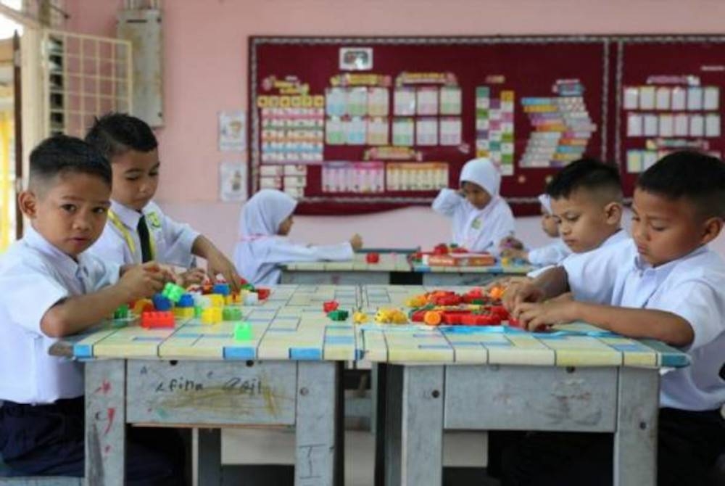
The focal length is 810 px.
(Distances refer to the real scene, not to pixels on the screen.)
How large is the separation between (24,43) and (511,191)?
12.1 ft

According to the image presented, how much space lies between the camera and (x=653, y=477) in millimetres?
1580

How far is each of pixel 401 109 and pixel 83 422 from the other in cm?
479

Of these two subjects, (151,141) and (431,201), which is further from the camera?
(431,201)

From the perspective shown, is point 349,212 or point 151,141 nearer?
point 151,141

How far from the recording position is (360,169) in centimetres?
629

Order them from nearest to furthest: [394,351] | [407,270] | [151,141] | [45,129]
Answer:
[394,351] → [151,141] → [407,270] → [45,129]

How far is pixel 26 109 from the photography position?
5543 mm

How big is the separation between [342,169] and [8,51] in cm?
264

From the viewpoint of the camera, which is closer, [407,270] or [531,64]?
[407,270]

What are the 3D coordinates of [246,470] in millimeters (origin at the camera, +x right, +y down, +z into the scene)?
(-365, 718, 2561)

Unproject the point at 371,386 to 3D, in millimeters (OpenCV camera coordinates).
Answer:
(44, 691, 3916)

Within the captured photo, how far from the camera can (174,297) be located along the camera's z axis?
6.59 feet

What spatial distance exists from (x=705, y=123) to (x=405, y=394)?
547cm

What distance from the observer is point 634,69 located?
6.24 meters

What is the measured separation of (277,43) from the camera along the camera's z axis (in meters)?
6.21

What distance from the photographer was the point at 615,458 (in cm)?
157

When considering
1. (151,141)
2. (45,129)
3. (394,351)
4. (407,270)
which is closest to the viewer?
(394,351)

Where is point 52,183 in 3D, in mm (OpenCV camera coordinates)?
(-722, -139, 1888)

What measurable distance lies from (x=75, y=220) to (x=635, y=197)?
4.35 ft

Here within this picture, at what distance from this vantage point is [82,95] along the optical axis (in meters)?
5.89

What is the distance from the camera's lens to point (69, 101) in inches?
238

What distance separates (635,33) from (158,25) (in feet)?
12.0
